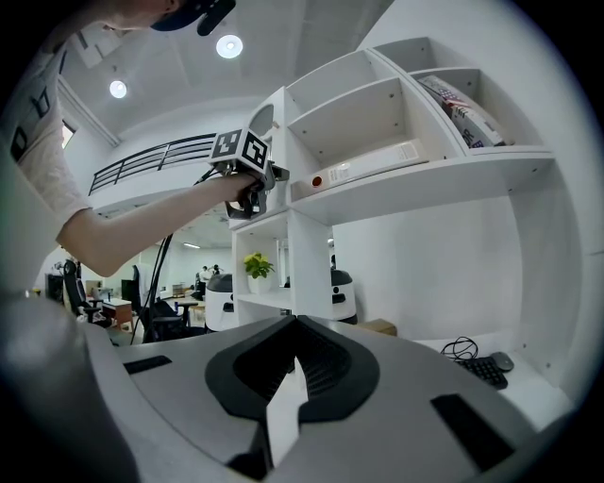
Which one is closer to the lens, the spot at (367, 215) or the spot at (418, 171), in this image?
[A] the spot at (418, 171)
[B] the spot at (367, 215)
A
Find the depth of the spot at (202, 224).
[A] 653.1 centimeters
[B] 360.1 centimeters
B
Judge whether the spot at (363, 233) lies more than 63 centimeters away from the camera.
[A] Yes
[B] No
A
